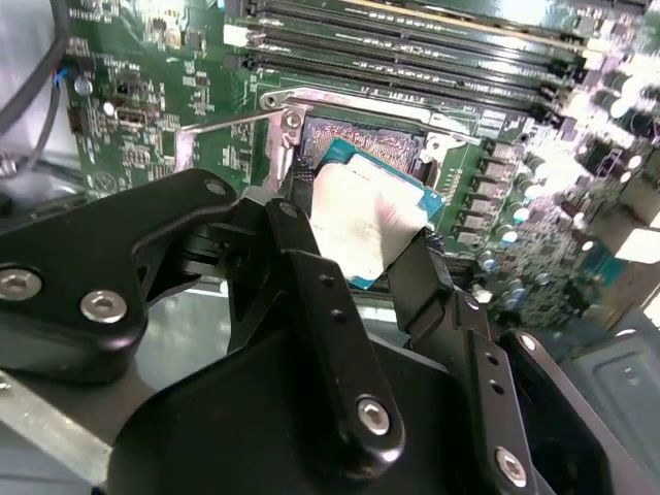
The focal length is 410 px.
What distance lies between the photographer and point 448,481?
6.6 centimetres

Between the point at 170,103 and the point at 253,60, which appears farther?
the point at 170,103

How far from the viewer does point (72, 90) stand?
192 mm

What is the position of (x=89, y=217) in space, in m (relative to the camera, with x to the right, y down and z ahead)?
(-0.044, -0.005, 0.075)

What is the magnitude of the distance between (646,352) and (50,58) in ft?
1.002

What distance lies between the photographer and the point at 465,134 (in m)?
0.200

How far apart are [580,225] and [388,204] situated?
149mm

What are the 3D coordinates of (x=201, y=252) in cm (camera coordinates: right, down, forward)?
(-3.1, 0.2, 10.1)

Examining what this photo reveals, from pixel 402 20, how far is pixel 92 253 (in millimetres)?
157

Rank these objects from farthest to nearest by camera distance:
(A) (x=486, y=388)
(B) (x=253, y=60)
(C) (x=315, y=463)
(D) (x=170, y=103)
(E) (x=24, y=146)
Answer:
(E) (x=24, y=146)
(D) (x=170, y=103)
(B) (x=253, y=60)
(A) (x=486, y=388)
(C) (x=315, y=463)

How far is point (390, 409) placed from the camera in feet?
0.210

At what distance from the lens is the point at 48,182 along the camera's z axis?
0.238m

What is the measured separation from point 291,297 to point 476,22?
15.4 cm

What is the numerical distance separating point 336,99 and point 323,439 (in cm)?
16.2

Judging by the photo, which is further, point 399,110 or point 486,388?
point 399,110

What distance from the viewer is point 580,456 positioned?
0.085 m

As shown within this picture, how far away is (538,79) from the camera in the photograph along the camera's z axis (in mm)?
183

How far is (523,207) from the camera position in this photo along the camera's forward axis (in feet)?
0.709

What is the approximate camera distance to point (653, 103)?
0.189 meters

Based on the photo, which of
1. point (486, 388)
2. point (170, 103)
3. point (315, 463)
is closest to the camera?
point (315, 463)

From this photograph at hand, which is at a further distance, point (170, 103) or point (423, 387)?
point (170, 103)

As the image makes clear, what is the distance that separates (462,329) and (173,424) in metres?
0.073

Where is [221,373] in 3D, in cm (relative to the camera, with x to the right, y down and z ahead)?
(-1.7, 2.0, 6.5)
